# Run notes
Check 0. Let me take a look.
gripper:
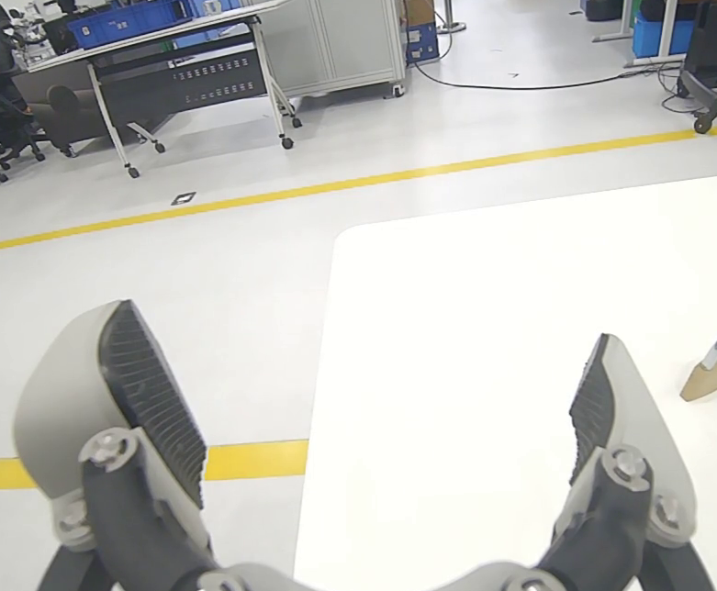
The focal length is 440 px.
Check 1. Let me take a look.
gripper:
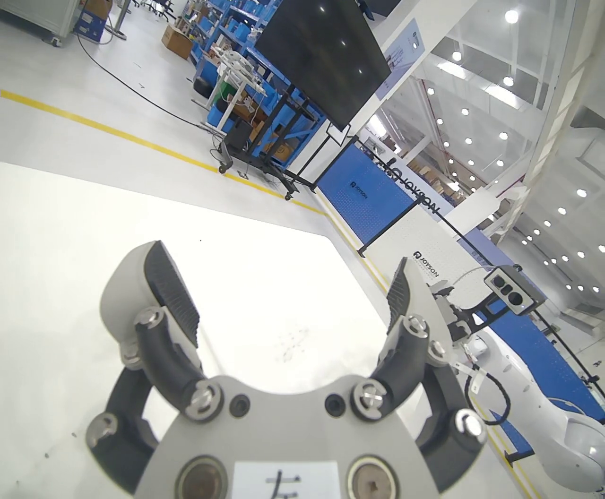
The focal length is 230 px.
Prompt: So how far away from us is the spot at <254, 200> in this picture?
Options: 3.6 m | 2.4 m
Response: 2.4 m

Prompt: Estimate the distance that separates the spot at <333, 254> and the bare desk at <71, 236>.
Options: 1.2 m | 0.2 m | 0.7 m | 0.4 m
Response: 0.7 m

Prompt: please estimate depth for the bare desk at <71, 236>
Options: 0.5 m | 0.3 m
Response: 0.3 m

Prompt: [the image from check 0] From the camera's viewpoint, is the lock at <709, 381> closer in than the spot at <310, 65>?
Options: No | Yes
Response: Yes

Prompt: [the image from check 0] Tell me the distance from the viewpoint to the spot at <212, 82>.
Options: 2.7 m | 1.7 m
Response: 2.7 m

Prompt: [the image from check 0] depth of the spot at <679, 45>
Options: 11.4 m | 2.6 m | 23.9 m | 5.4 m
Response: 2.6 m

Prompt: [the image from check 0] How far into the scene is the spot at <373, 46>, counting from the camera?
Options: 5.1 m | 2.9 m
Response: 2.9 m

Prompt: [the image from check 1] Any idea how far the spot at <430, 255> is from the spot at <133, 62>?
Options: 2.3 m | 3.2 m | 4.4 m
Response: 4.4 m

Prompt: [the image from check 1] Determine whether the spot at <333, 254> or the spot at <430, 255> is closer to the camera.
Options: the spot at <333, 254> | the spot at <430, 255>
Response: the spot at <333, 254>

